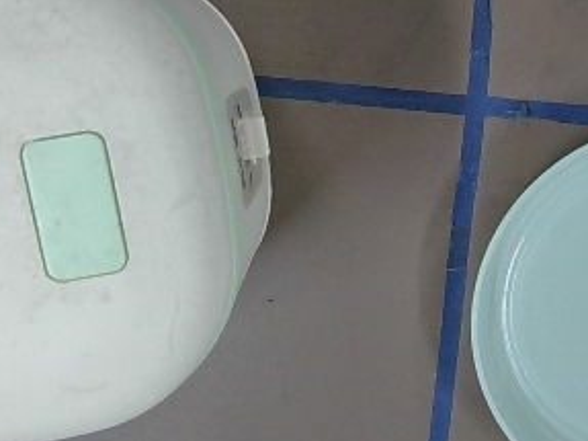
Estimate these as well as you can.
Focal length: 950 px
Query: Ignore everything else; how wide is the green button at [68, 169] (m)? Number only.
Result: 0.025
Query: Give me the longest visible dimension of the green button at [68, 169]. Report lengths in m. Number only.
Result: 0.044
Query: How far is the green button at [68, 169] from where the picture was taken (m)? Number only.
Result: 0.288
